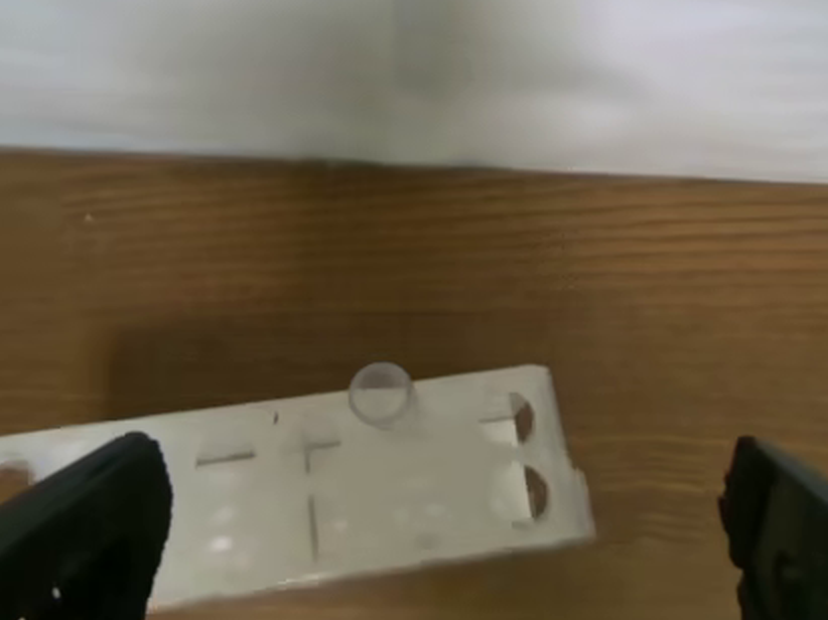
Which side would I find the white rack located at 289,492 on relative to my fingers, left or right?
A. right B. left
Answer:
B
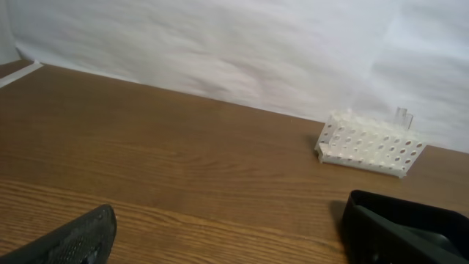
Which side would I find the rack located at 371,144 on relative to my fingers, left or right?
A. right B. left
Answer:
A
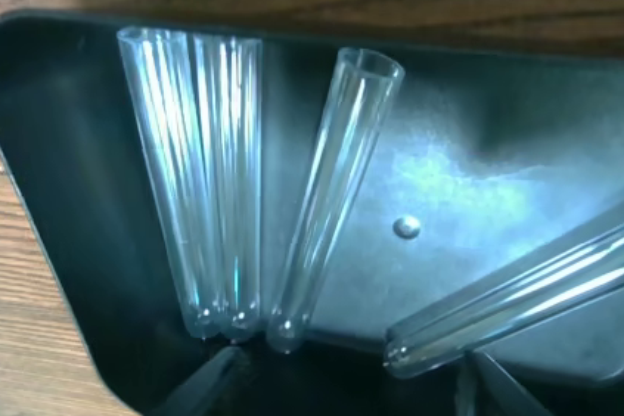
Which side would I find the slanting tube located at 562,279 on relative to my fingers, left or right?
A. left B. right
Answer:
B
